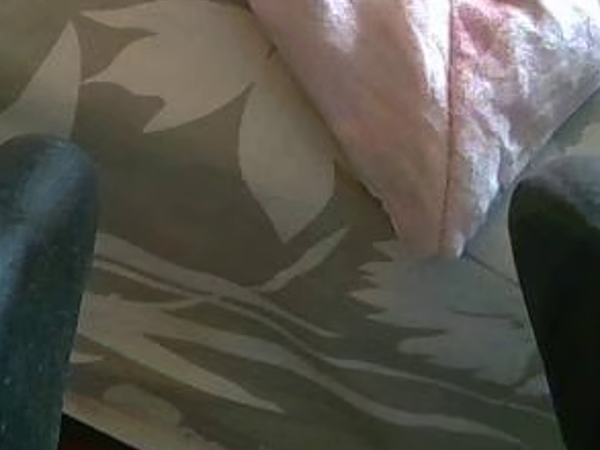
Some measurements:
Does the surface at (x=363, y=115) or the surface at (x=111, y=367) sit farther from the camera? The surface at (x=111, y=367).
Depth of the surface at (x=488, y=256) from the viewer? 21.1 centimetres.
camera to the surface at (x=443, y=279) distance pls 21.8 centimetres.
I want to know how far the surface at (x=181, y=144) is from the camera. 20.8 centimetres.
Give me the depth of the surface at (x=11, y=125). 21.5 centimetres.
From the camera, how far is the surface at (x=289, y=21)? 18.5 centimetres.
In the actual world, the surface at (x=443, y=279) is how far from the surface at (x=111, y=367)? 14.1 centimetres.
